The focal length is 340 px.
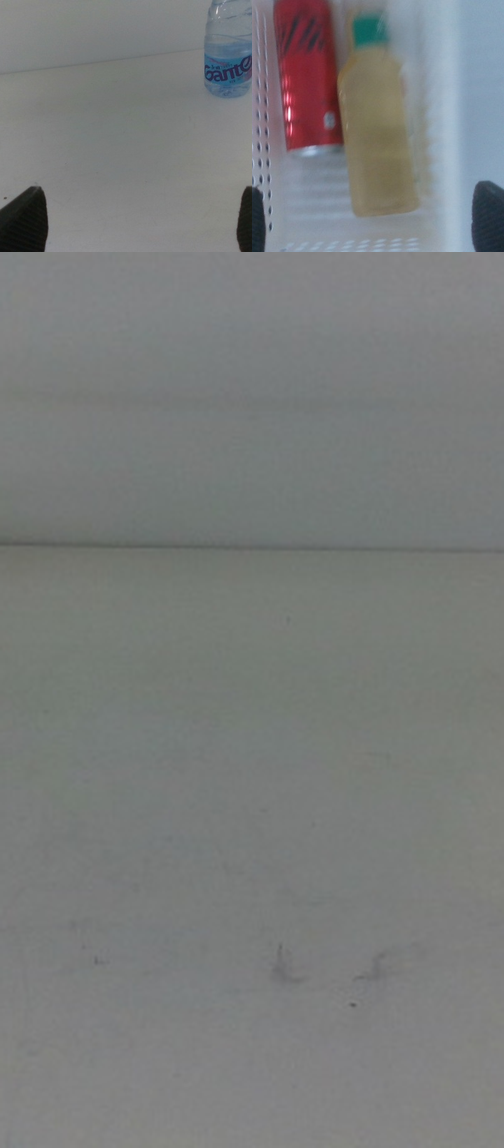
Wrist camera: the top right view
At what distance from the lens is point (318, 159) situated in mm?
337

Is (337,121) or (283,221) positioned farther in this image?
(283,221)

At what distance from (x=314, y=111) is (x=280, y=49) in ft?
0.21

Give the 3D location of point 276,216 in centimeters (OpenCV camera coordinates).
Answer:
(-9.7, 8.6, 32.2)

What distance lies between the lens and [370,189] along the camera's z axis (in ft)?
0.90

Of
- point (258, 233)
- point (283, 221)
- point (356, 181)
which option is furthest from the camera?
point (283, 221)

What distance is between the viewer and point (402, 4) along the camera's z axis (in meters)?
0.35

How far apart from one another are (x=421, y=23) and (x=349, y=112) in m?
0.14

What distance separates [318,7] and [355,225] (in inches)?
8.19

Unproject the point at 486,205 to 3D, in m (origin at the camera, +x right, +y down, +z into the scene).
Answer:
(0.033, 0.024, 0.107)

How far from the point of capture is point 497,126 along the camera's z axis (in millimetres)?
351

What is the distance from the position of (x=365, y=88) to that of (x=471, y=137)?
137 millimetres

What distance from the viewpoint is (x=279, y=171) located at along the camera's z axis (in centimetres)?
33.3

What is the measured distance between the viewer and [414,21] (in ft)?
1.15

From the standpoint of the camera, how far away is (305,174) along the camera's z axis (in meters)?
0.34

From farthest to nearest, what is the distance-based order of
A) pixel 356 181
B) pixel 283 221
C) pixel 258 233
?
pixel 283 221 > pixel 356 181 > pixel 258 233

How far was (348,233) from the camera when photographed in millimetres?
339

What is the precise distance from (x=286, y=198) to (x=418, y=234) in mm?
136

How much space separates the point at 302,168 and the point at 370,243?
0.328ft

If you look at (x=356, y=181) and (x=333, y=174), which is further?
(x=333, y=174)

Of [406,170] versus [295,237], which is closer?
[406,170]

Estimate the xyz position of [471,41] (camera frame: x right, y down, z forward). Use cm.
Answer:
(9.5, -8.7, 35.6)

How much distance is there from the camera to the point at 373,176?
27.3cm
